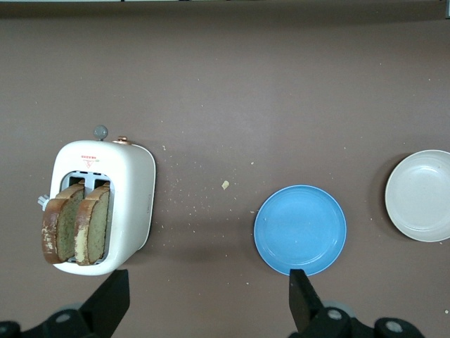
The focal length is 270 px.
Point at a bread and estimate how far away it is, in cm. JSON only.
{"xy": [58, 221], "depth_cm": 37.4}
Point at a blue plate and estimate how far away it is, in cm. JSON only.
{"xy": [300, 227], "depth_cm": 59.9}
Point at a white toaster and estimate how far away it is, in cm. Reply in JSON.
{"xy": [122, 163], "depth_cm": 44.0}
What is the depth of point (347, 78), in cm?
59.1
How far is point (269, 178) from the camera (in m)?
0.60
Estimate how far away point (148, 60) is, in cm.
58.9
